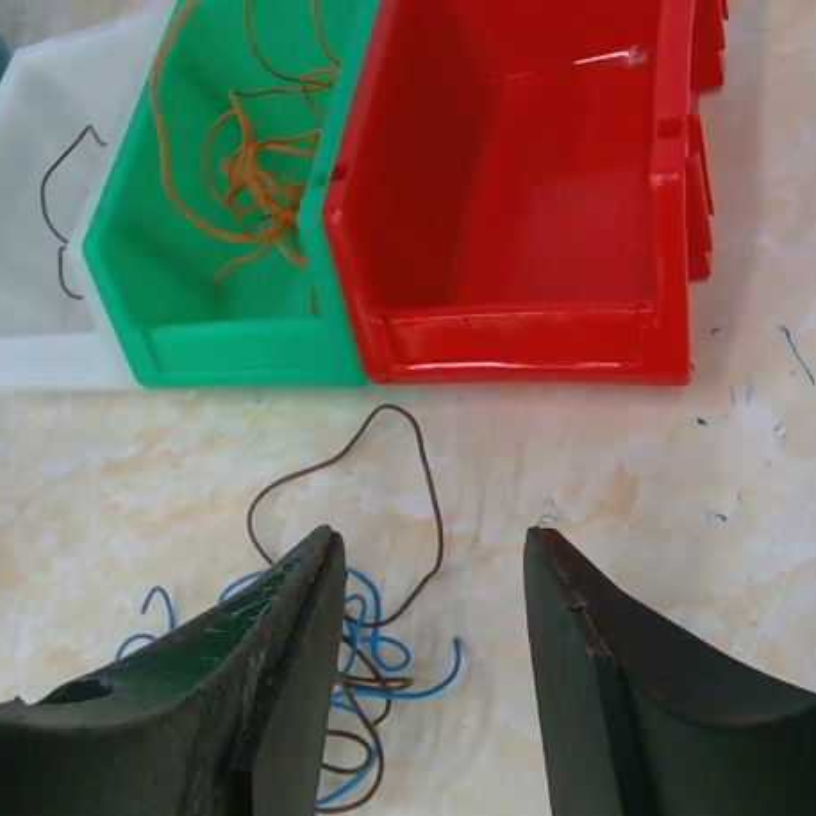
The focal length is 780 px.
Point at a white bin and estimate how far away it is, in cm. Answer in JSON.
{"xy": [29, 338], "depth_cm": 37.3}
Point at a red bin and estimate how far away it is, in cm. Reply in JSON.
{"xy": [516, 209], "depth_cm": 33.1}
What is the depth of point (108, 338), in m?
0.339
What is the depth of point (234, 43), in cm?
35.9
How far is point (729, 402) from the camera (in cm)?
26.5
